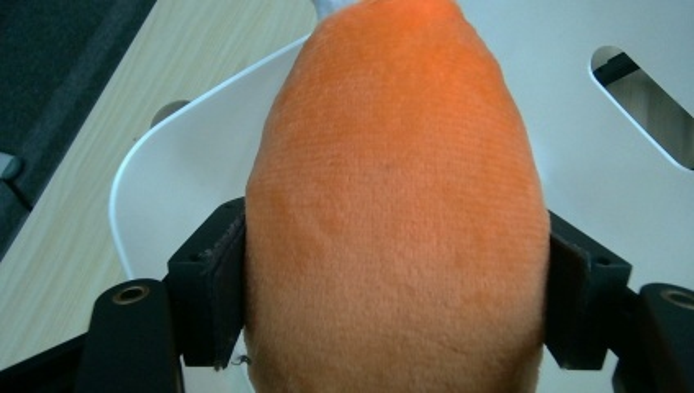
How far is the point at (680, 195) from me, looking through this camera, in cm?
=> 19.9 cm.
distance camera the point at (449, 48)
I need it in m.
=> 0.076 m.
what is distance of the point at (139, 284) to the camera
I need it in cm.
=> 6.8 cm.
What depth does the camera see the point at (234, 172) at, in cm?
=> 19.1 cm.
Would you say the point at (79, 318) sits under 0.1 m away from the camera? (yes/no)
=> No.
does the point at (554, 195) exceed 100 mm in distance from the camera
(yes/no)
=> Yes.
